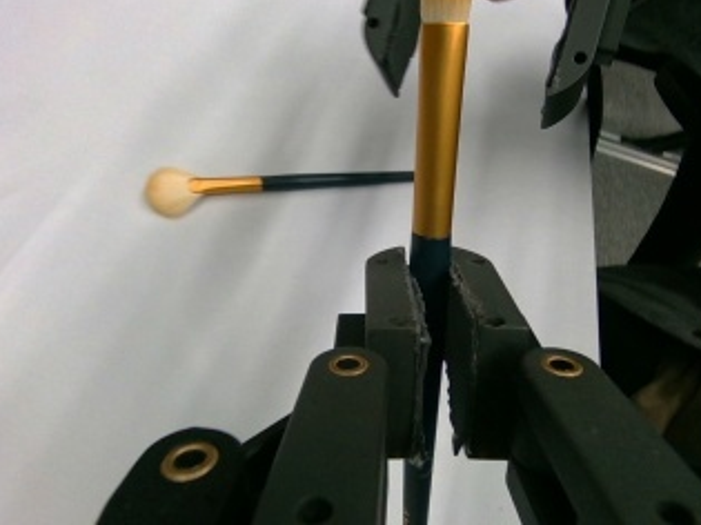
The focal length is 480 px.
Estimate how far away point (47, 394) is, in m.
0.184
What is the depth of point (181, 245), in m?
0.228
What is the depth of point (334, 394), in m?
0.065
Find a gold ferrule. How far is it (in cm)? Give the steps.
Pixel: (443, 45)
Edge pixels: (430, 236), (445, 23)
Apparent size = √((445 − 430)² + (236 − 23)²) = 214 px
True size ≈ 3.7 cm
Depth = focal length × true size ÷ apparent size = 480 × 3.7 ÷ 214 = 8.3 cm
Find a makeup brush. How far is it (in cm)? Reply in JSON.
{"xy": [176, 187], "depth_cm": 23.7}
